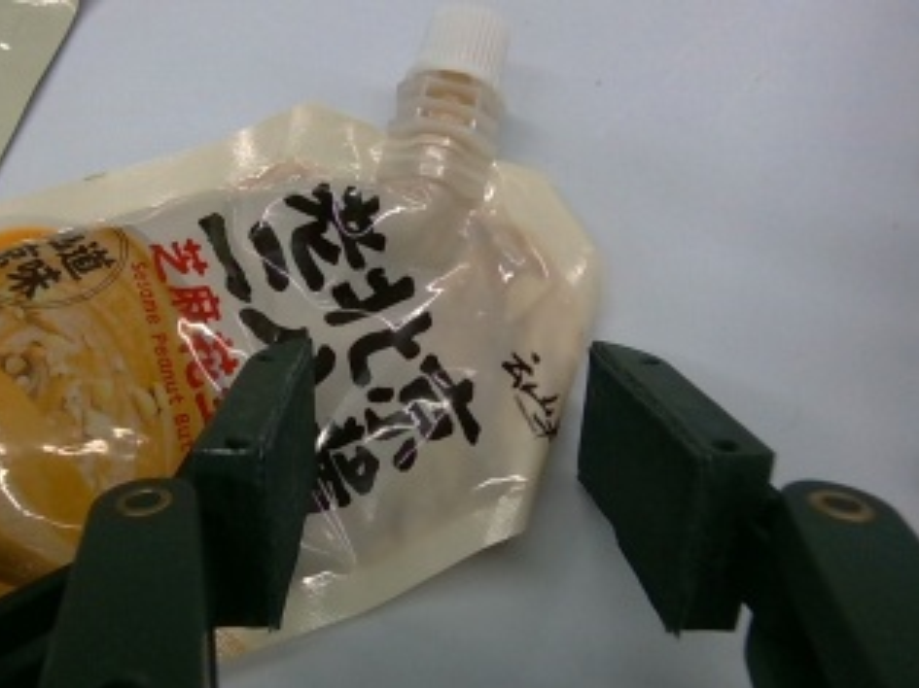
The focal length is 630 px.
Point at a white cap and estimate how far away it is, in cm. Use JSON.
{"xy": [468, 33], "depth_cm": 14.9}
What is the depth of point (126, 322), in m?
0.106
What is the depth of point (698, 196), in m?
0.134
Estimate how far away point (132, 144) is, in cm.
13.8
